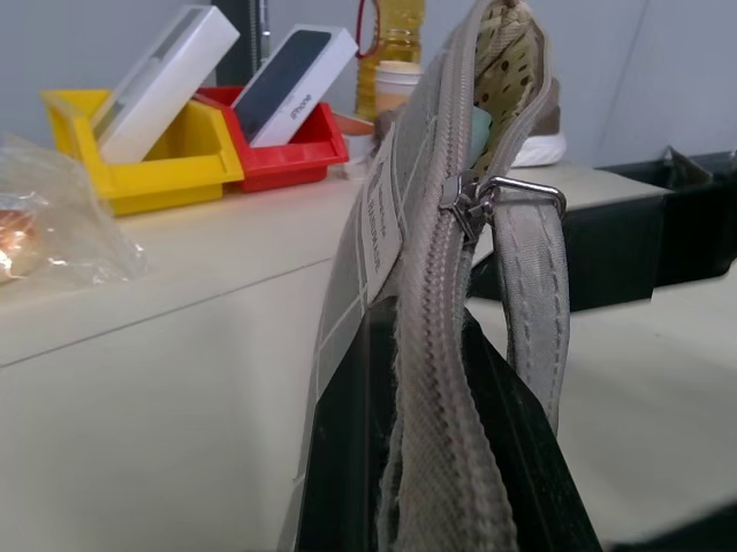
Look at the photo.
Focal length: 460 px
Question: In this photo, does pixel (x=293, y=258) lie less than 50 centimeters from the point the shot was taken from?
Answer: yes

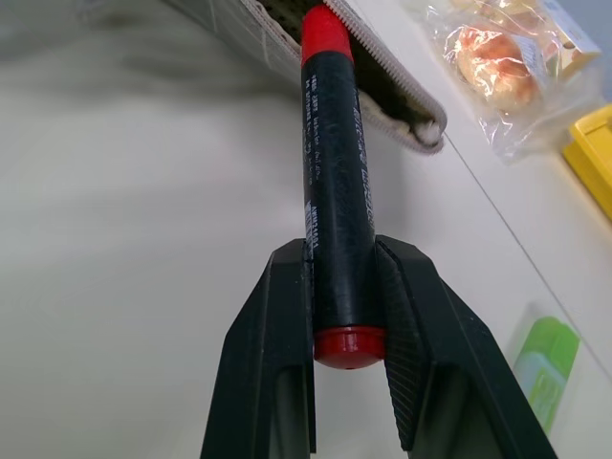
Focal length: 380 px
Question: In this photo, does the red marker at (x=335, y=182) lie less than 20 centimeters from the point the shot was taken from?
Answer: yes

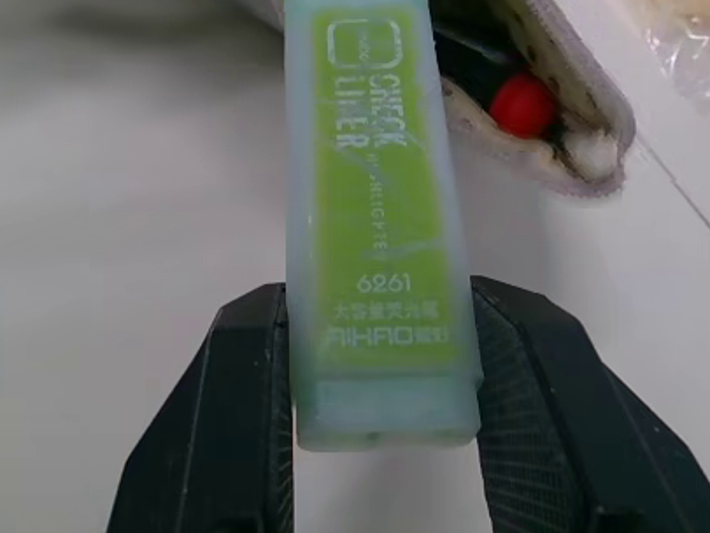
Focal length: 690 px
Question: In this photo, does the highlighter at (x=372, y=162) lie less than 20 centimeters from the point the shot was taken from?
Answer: yes

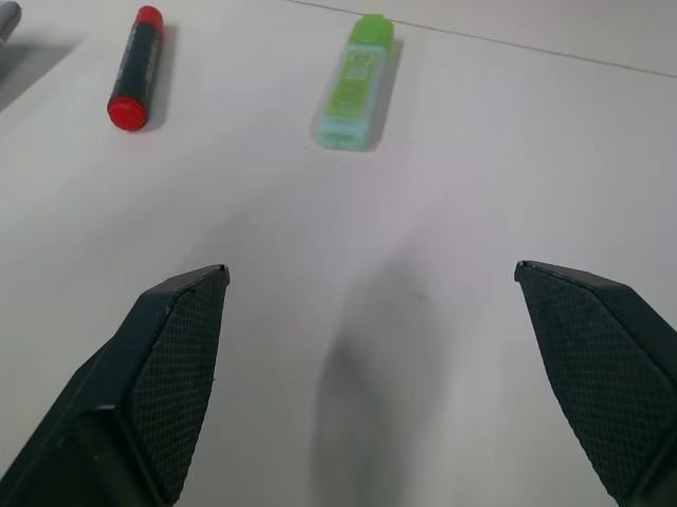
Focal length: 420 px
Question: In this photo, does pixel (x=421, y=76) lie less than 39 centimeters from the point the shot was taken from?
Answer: yes

